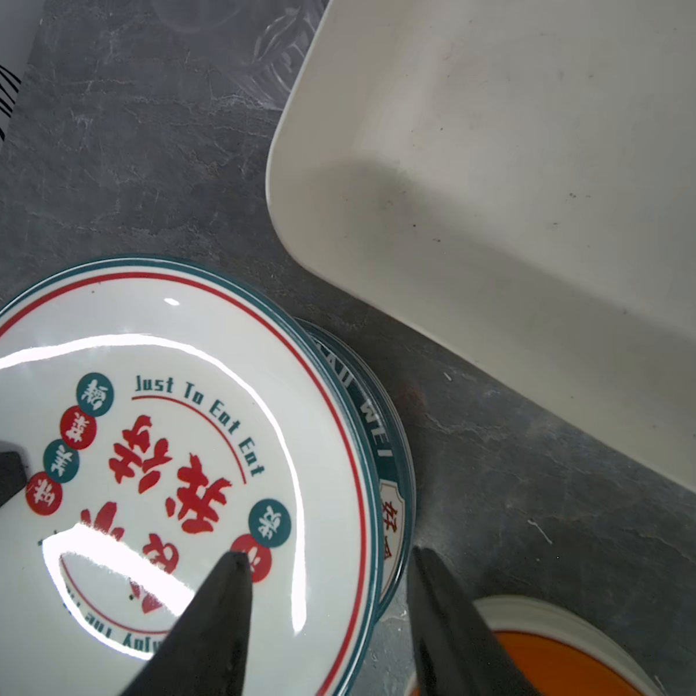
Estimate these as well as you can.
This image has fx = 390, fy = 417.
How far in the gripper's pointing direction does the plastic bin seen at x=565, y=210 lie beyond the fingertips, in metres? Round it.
Around 0.15 metres

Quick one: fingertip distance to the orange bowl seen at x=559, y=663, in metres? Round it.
Around 0.12 metres

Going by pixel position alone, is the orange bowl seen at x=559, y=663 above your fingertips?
No

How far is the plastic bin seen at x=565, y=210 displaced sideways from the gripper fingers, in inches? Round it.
Right: 5 inches

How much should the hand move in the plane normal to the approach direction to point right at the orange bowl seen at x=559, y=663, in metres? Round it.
Right: 0.09 metres, down: 0.08 metres

